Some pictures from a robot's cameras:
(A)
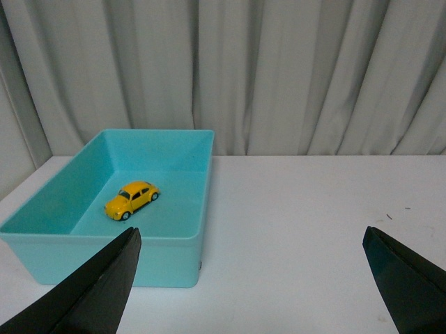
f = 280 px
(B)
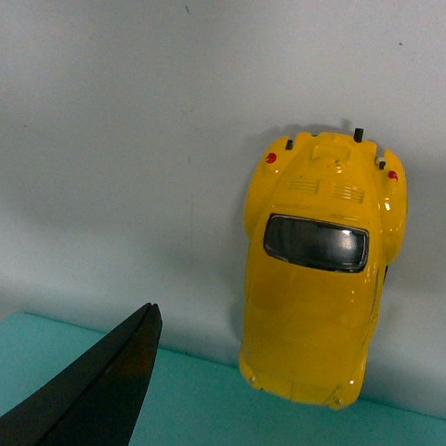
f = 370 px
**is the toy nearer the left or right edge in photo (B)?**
right

